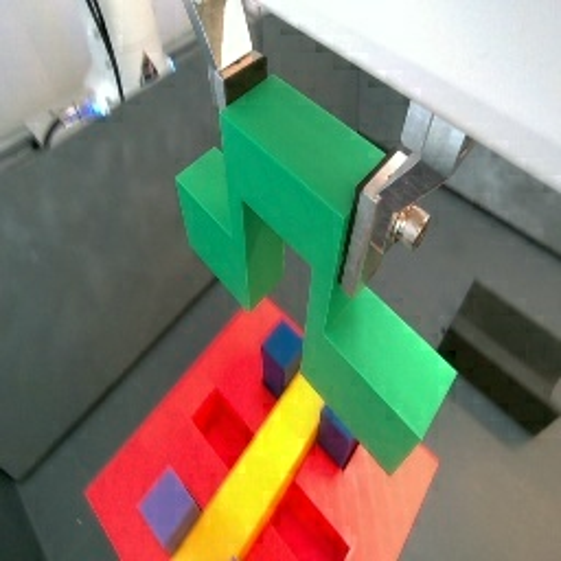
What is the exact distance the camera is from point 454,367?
0.414m

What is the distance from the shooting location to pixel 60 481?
1.190 feet

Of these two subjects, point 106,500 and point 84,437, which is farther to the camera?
point 84,437

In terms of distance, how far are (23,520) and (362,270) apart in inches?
15.22

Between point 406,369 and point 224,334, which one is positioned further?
point 224,334

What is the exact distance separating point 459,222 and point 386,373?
1.499ft

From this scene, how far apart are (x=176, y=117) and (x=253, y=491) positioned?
356 mm

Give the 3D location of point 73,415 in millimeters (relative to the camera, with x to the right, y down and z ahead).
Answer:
(-227, 113, 385)

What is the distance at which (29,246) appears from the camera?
0.359 m

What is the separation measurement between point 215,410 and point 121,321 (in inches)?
5.70

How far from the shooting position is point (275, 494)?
0.279 meters

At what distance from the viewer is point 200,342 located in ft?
1.449

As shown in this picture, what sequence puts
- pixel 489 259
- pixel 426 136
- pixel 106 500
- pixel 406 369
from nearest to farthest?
pixel 426 136, pixel 406 369, pixel 106 500, pixel 489 259

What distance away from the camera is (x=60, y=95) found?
2.405 feet

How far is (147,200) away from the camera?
0.429m

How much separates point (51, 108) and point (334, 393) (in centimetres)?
80.7

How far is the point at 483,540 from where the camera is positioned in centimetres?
33.0

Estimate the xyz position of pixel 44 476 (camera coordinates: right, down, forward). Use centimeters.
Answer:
(-24.6, 15.6, 36.5)

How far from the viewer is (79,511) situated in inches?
13.70

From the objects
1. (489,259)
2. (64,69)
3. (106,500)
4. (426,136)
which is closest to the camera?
(426,136)

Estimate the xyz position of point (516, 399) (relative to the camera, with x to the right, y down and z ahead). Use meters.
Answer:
(0.263, 0.095, 0.369)

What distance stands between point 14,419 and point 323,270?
1.227 feet

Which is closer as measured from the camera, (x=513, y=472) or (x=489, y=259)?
(x=513, y=472)
